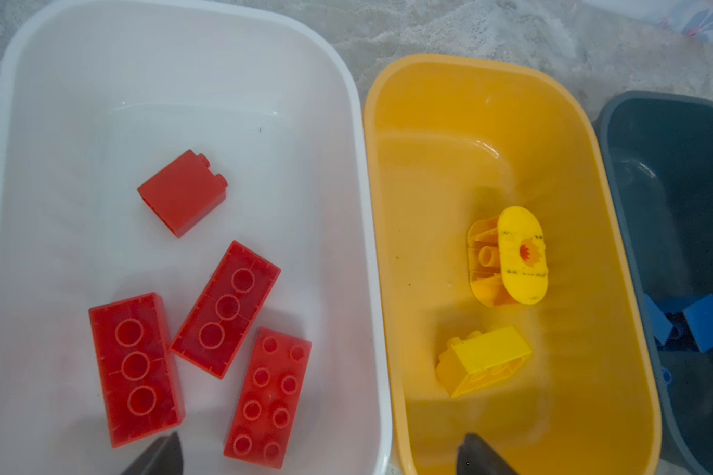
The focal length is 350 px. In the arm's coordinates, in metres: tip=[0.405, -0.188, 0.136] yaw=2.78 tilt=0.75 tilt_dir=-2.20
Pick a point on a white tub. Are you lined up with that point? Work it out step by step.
White tub: pixel (138, 77)
Where the gripper would land if lowered straight down: (269, 402)
Offset right in the picture ≈ -0.083 m
Offset up in the picture ≈ 0.173 m
Picture right, in the arm's axes = (cos(yaw), sin(yaw)) = (cos(2.78), sin(2.78)) = (-0.935, 0.354)
Picture up, in the arm's axes = (-sin(yaw), cos(yaw)) = (-0.354, -0.935)
Move = offset right * picture right + offset up * picture up = -0.083 * (-0.935, 0.354) + 0.173 * (-0.354, -0.935) = (0.016, -0.191) m
New position = tip + move = (0.405, -0.188) + (0.016, -0.191) = (0.421, -0.379) m
Length of the move = sqrt(0.016^2 + (-0.191)^2) = 0.192 m
Lined up (within 0.02 m)? 0.192 >= 0.02, so no
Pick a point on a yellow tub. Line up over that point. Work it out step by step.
Yellow tub: pixel (481, 140)
Where the gripper would land if lowered straight down: (269, 402)
Offset right in the picture ≈ 0.162 m
Offset up in the picture ≈ 0.177 m
Picture right, in the arm's axes = (cos(yaw), sin(yaw)) = (cos(2.78), sin(2.78)) = (-0.935, 0.354)
Picture up, in the arm's axes = (-sin(yaw), cos(yaw)) = (-0.354, -0.935)
Move = offset right * picture right + offset up * picture up = 0.162 * (-0.935, 0.354) + 0.177 * (-0.354, -0.935) = (-0.214, -0.108) m
New position = tip + move = (0.405, -0.188) + (-0.214, -0.108) = (0.191, -0.296) m
Length of the move = sqrt((-0.214)^2 + (-0.108)^2) = 0.240 m
Lined up already (within 0.02 m)? 0.240 >= 0.02, so no
